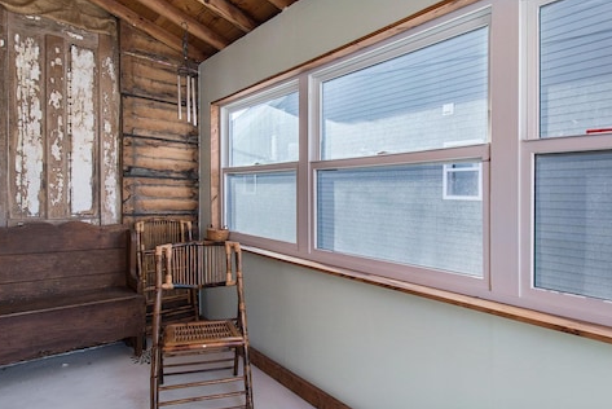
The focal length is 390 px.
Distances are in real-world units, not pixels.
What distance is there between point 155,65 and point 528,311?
3.26 meters

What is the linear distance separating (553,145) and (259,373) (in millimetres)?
2251

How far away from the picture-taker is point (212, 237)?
3217 mm

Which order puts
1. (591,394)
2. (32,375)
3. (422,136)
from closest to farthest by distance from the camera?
(591,394) < (422,136) < (32,375)

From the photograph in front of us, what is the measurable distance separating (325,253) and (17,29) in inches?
108

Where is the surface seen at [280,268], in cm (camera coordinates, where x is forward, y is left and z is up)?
(264, 18, -43)

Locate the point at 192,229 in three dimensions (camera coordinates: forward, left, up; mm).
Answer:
(3556, 1054, -227)

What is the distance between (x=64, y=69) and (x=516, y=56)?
3058 millimetres

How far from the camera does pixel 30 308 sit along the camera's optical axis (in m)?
2.49

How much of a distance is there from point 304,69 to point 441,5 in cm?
96

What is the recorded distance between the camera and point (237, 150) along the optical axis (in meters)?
3.29

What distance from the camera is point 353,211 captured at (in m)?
2.21

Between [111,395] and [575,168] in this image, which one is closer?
[575,168]

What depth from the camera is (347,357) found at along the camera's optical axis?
7.00 feet

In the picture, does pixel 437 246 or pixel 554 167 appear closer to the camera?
pixel 554 167

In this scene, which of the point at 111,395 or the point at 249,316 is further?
the point at 249,316

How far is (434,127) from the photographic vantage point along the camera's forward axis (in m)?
1.81

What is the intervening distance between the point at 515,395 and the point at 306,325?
121 centimetres

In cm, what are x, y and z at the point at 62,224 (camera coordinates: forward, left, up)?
(287, 184, -15)

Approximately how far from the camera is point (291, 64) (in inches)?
96.4

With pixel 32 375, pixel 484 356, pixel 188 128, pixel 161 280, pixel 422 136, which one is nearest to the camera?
pixel 484 356

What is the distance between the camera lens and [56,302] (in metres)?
2.64

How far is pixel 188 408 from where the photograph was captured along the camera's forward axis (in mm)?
2297
